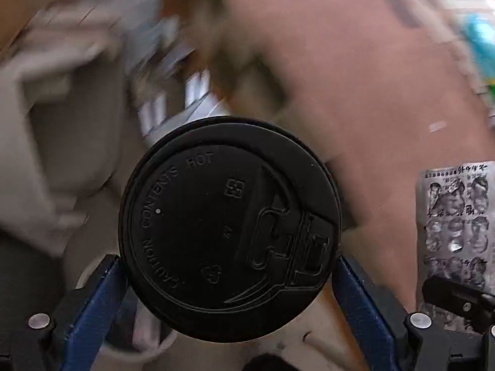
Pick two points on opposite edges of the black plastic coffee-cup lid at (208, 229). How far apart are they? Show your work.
Physical size ≈ 8.2 cm
Edges: (118, 229), (340, 229)
Size in pixels = 340 - 118 = 222 px
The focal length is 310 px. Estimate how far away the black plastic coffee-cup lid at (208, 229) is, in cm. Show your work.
Depth = focal length · physical size / size in pixels = 310 · 8.2 / 222 = 11.5 cm
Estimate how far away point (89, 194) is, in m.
0.564
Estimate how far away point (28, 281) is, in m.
0.619
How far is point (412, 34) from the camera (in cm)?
39.5
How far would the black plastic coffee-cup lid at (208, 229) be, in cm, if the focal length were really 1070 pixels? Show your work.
Depth = focal length · physical size / size in pixels = 1070 · 8.2 / 222 = 39.5 cm
